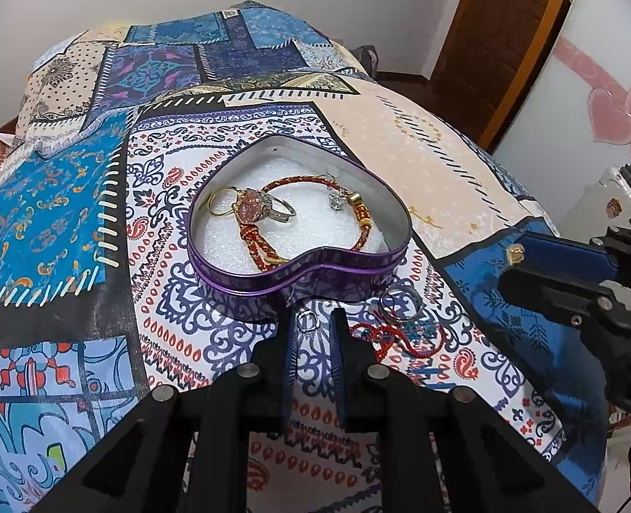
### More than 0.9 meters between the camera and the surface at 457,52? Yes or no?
Yes

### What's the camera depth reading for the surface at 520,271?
The estimated depth of the surface at 520,271 from the camera is 0.089 meters.

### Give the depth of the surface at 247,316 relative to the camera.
The range from the camera to the surface at 247,316 is 0.112 meters.

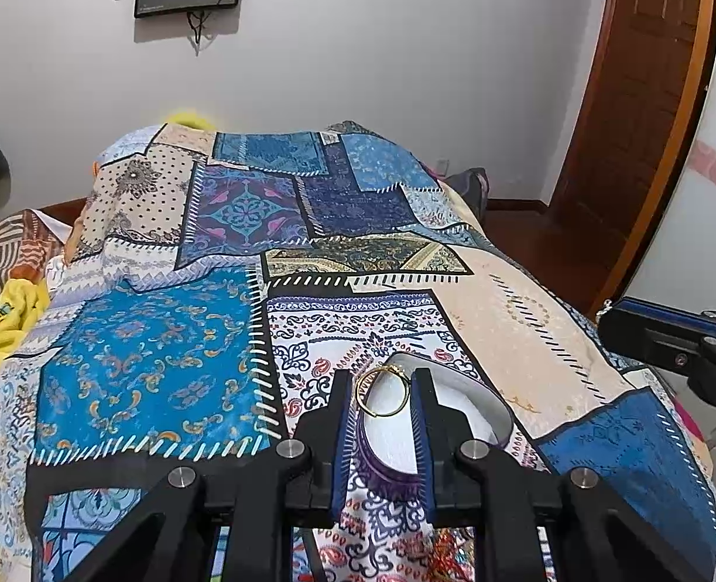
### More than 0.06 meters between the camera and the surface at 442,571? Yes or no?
Yes

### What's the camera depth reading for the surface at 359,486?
The estimated depth of the surface at 359,486 from the camera is 0.194 meters.

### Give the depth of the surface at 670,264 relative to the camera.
The range from the camera to the surface at 670,264 is 0.845 meters.

